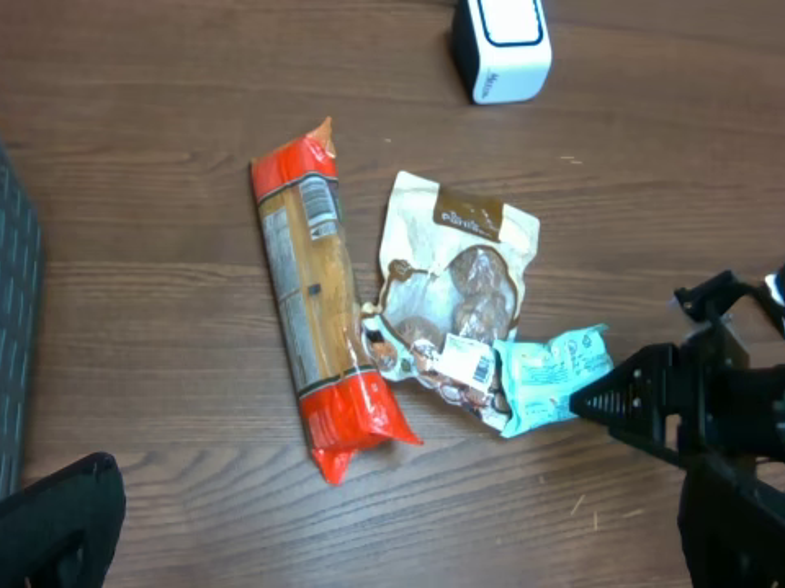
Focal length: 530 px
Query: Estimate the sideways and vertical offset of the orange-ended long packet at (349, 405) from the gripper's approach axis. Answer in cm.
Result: Left: 3.2 cm; down: 17.2 cm
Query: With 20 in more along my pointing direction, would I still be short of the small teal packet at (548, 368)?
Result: No
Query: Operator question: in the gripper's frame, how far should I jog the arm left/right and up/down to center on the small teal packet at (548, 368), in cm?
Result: Right: 13.4 cm; down: 18.6 cm
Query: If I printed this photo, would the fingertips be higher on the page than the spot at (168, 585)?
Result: Yes
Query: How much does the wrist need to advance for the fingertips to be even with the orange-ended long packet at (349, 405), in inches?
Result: Roughly 9.6 in
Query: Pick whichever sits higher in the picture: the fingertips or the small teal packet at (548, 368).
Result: The small teal packet at (548, 368)
